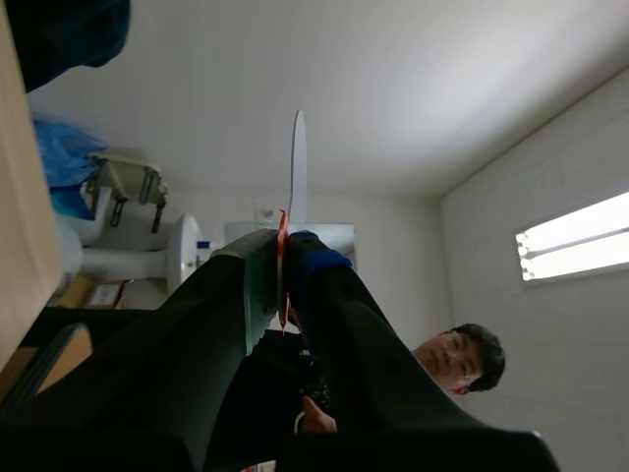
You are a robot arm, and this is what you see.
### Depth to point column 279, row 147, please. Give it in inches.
77.4 inches

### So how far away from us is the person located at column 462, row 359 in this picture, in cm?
91.4 centimetres

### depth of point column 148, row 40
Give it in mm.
1259 millimetres

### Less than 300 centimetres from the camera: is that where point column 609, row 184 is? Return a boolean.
true

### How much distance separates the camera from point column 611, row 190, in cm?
148.2 centimetres

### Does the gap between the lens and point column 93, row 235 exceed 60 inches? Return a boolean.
true

